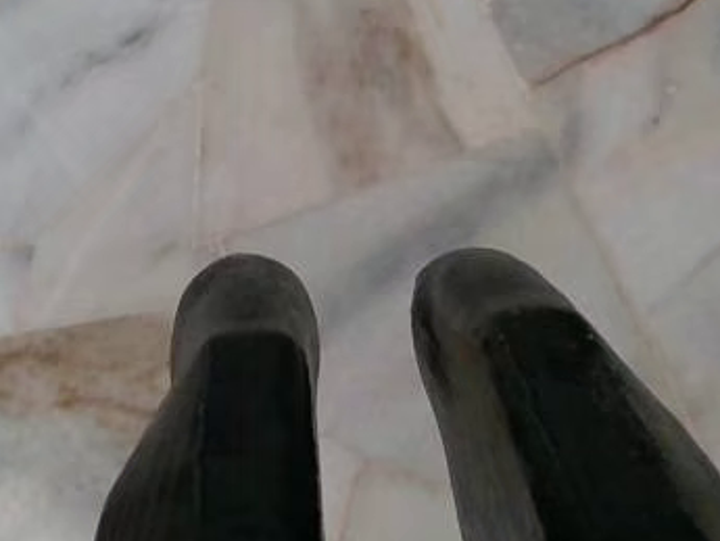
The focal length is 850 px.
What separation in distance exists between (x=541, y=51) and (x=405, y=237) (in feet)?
0.749

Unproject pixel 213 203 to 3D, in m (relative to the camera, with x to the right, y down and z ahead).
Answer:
(-0.135, -0.060, 0.769)

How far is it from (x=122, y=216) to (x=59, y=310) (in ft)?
0.341

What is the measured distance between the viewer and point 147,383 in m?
0.707

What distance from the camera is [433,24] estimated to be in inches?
32.73

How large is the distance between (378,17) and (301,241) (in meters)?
0.244

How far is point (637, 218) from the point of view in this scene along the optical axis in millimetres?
753

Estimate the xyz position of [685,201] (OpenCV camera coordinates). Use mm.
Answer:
(281, -58, 758)

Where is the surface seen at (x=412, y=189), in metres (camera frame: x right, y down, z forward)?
(0.045, -0.071, 0.768)

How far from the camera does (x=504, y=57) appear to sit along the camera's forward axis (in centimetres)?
81.6

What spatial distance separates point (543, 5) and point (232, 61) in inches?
11.96

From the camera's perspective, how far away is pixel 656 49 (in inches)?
32.29

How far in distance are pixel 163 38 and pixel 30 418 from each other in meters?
0.393

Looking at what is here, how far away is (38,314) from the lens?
28.91 inches

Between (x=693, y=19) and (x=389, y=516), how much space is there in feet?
1.797

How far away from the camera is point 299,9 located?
84.2 cm

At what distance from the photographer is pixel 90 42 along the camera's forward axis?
0.838 m

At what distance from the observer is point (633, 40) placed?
823 mm
